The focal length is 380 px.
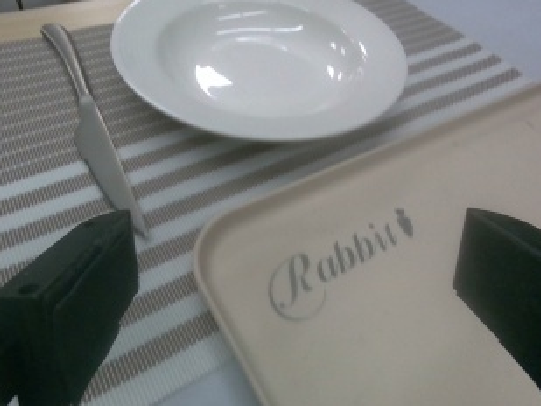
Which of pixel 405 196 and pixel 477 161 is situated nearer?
pixel 405 196

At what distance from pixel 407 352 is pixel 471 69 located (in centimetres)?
27.7

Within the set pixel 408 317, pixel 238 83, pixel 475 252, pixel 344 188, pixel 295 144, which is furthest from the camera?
pixel 238 83

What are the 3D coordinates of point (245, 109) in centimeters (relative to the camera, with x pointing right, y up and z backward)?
(-1.8, 6.6, -26.8)

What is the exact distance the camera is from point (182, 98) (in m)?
0.232

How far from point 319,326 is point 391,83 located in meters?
0.171

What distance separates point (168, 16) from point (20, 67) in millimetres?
118

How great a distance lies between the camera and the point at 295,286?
0.194m

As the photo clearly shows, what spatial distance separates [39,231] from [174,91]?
0.367 ft

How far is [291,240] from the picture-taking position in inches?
8.27

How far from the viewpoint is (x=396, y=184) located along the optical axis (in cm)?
24.4

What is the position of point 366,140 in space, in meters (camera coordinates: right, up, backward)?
(0.067, 0.044, -0.269)

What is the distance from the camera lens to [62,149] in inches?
9.17

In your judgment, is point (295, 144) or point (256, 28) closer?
point (295, 144)

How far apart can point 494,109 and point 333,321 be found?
0.224 meters

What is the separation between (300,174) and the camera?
0.244 m

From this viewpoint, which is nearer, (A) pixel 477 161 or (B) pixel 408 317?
(B) pixel 408 317

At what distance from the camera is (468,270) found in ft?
0.299

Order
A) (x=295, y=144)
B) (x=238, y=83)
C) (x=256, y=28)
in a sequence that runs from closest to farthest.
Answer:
(x=295, y=144), (x=238, y=83), (x=256, y=28)

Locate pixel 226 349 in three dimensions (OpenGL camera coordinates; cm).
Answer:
(-2.0, -6.7, -17.4)

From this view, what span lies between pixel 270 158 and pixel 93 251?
184mm

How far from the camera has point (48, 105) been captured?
0.839 feet

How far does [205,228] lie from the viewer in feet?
0.635
